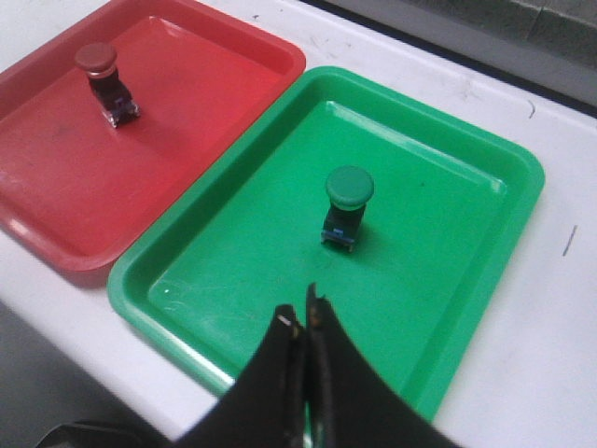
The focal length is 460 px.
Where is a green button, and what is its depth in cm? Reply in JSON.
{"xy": [347, 203], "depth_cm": 34.6}
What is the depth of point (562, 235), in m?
0.417
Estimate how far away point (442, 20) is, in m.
0.520
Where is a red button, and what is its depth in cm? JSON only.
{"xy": [104, 79], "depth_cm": 43.2}
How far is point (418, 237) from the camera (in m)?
0.414
